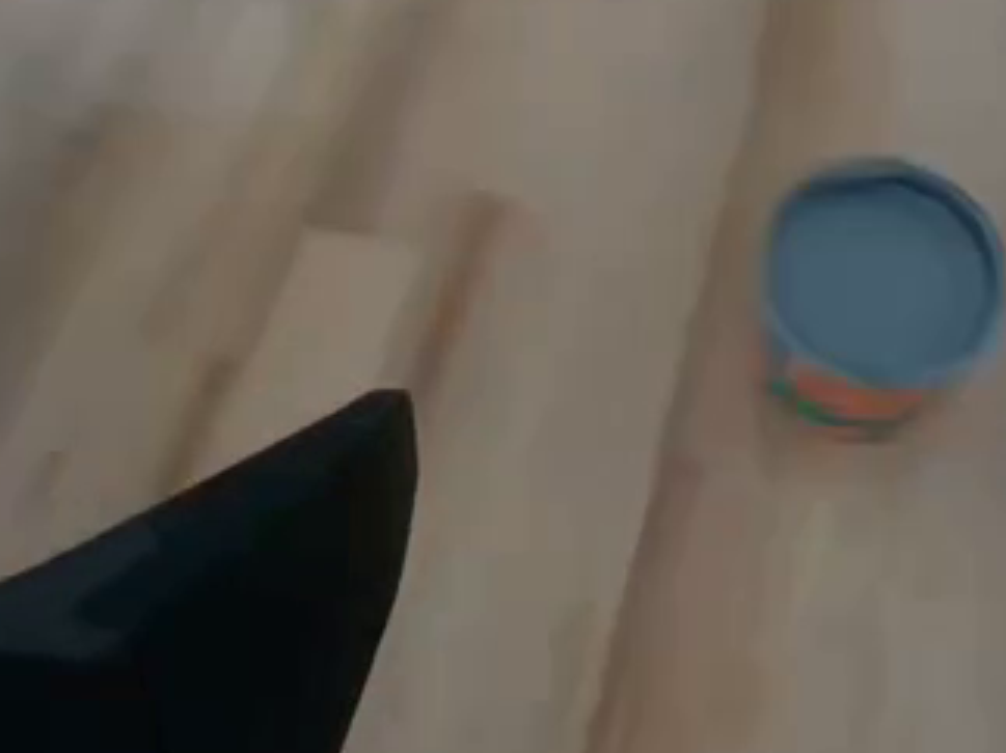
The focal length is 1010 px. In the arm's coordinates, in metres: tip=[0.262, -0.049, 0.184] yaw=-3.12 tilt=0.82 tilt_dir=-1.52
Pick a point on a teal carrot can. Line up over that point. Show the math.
Teal carrot can: pixel (886, 259)
Where the gripper would land: (716, 653)
Gap right in the picture: about 0.046 m
Gap up in the picture: about 0.091 m
Picture right, in the arm's axes = (cos(yaw), sin(yaw)) = (cos(-3.12), sin(-3.12)) = (-1.000, -0.022)
Picture up, in the arm's axes = (-sin(yaw), cos(yaw)) = (0.022, -1.000)
Move = gap right * picture right + gap up * picture up = 0.046 * (-1.000, -0.022) + 0.091 * (0.022, -1.000) = (-0.044, -0.092) m
Goal = tip + move = (0.262, -0.049) + (-0.044, -0.092) = (0.218, -0.141) m
Distance to move = sqrt((-0.044)^2 + (-0.092)^2) = 0.102 m
Lined up before moving (within 0.02 m)? 0.102 >= 0.02, so no
